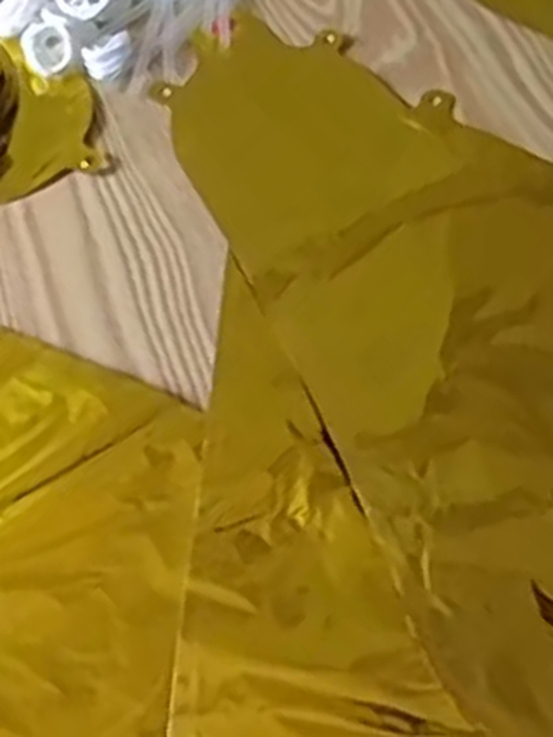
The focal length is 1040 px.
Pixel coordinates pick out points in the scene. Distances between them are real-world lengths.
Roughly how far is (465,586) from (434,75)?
27.4cm

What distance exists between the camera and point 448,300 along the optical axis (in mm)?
461

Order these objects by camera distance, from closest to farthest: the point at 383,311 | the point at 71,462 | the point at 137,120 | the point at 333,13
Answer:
the point at 71,462
the point at 383,311
the point at 137,120
the point at 333,13

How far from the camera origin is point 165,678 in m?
0.369

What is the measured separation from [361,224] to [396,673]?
0.641 feet

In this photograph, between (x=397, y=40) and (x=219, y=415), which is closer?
(x=219, y=415)

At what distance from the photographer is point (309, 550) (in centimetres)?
39.1

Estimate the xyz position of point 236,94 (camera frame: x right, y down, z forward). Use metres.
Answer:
(-0.020, -0.138, 0.514)

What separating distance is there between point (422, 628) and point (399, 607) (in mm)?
10

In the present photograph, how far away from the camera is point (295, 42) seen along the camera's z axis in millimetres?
539

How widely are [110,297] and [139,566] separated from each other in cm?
12.2

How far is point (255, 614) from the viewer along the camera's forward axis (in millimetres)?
378

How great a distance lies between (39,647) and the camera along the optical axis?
0.374 meters

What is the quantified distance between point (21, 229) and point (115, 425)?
113mm

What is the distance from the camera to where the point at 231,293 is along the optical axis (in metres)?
0.456

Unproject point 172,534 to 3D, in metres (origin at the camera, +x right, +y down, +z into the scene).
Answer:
(-0.037, 0.059, 0.394)

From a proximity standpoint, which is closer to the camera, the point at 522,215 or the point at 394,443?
the point at 394,443

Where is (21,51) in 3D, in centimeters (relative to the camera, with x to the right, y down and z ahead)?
(-13.2, -16.3, 52.3)

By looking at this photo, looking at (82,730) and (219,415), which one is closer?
(82,730)

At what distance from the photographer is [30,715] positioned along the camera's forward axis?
36.4cm

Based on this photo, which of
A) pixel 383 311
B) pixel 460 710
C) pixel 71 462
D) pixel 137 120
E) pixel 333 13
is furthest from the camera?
pixel 333 13

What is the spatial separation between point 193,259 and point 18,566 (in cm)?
15.1

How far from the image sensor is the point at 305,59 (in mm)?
529
